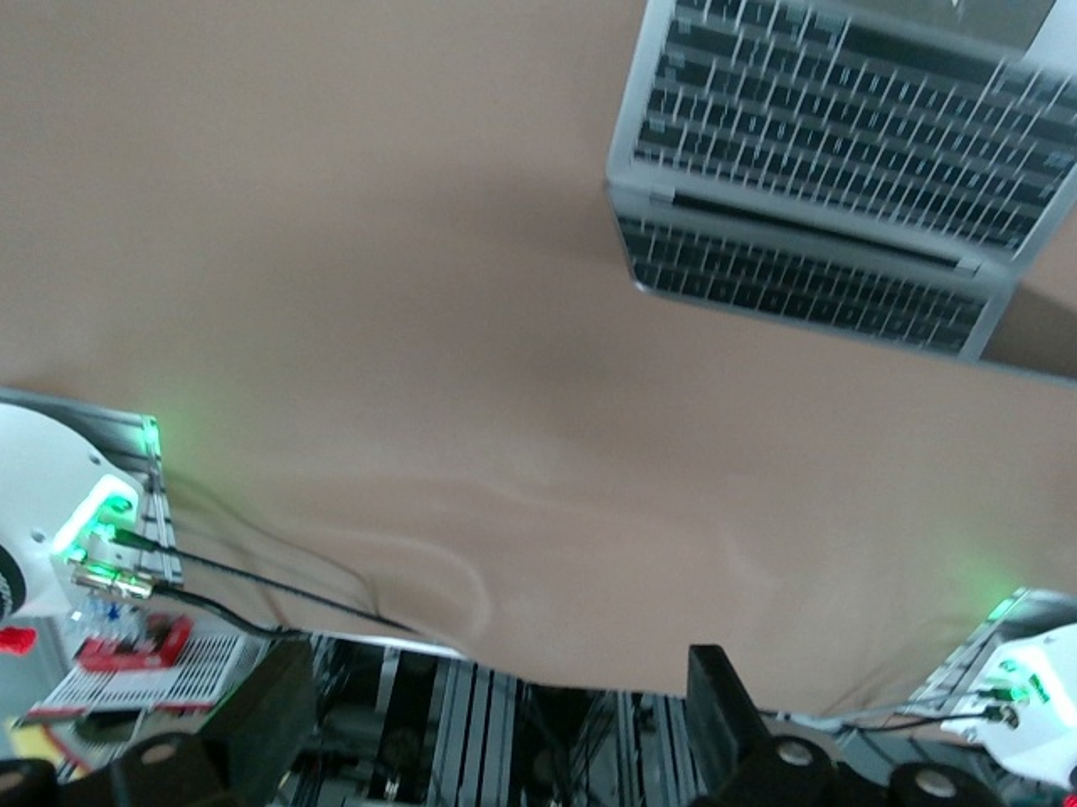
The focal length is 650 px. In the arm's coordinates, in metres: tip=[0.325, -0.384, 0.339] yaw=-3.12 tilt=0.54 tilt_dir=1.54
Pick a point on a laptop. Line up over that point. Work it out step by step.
Laptop: at (850, 167)
Where the gripper would land: (541, 207)
Error right in the picture ≈ 0.198 m
Error up in the picture ≈ 0.027 m
Picture right, in the arm's axes = (cos(yaw), sin(yaw)) = (cos(-3.12), sin(-3.12)) = (-1.000, -0.022)
Picture up, in the arm's axes = (-sin(yaw), cos(yaw)) = (0.022, -1.000)
Move = error right × picture right + error up × picture up = 0.198 × (-1.000, -0.022) + 0.027 × (0.022, -1.000) = (-0.197, -0.031) m
Target = tip + move = (0.325, -0.384) + (-0.197, -0.031) = (0.128, -0.415) m
Distance to move = √((-0.197)² + (-0.031)²) = 0.199 m
Lined up already (within 0.02 m)? 0.199 ≥ 0.02, so no
